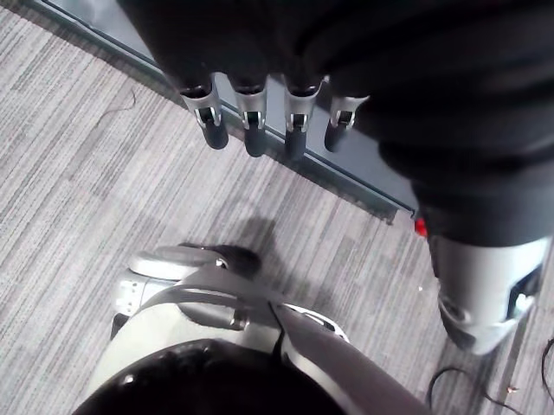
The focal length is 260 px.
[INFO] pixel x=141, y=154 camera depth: 55.0 centimetres
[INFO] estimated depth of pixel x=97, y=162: 53.2 centimetres
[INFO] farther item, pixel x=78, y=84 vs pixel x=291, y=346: Pixel x=78, y=84
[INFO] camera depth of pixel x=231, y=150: 58.4 centimetres
